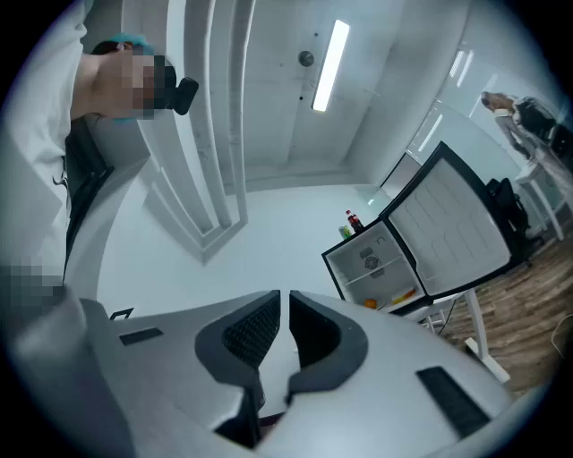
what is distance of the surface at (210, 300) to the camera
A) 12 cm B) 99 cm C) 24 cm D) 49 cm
B) 99 cm
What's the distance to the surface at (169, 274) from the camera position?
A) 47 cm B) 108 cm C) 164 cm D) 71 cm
D) 71 cm
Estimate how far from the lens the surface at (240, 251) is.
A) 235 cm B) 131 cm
B) 131 cm
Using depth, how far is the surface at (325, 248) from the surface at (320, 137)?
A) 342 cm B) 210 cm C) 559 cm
B) 210 cm
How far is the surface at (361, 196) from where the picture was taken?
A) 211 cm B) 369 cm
A) 211 cm
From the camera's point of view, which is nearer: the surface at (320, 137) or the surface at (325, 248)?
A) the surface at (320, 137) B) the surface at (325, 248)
B) the surface at (325, 248)
